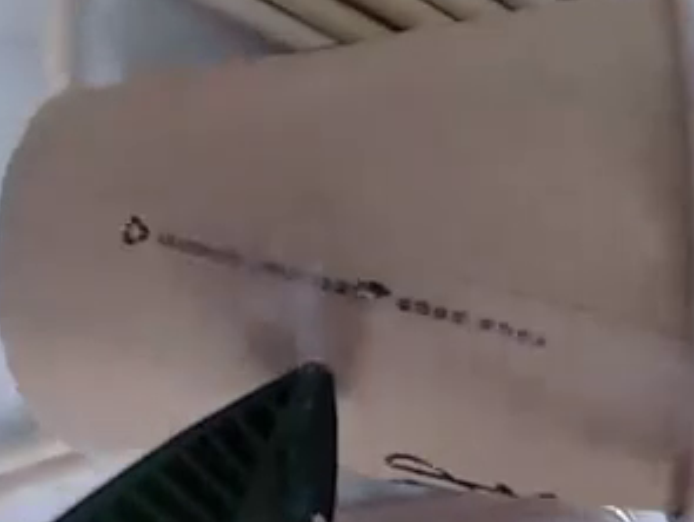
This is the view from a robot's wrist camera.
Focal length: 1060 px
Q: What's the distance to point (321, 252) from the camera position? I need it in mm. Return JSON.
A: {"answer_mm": 133}
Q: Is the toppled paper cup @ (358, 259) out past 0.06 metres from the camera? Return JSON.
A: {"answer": true}
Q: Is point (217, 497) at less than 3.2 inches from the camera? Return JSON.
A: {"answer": false}
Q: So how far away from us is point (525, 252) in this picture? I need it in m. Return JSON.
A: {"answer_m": 0.122}
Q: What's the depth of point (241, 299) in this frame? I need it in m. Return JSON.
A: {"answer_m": 0.140}
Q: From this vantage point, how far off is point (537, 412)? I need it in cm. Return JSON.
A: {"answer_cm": 12.9}
